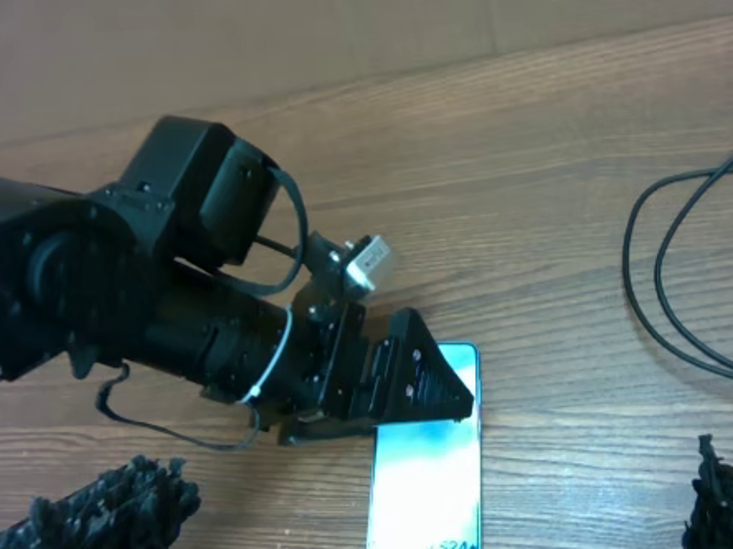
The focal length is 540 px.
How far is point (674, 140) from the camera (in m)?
0.46
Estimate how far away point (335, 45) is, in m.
0.56
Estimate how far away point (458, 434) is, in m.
0.39
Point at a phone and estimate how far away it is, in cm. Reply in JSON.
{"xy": [425, 500], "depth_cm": 37.4}
